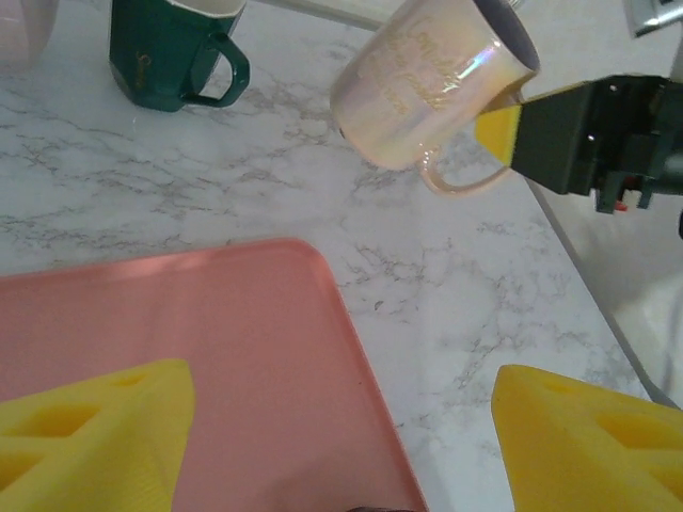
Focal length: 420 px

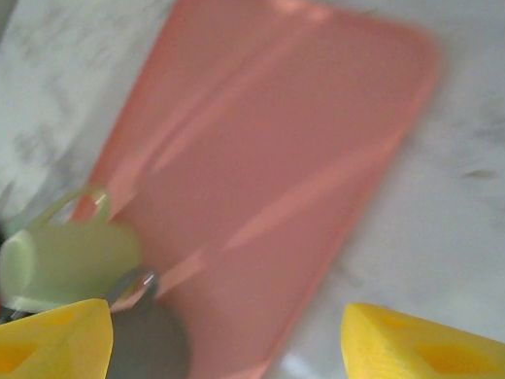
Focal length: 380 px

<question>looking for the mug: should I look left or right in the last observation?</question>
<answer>Left.</answer>
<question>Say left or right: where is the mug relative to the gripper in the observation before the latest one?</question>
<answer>Left.</answer>
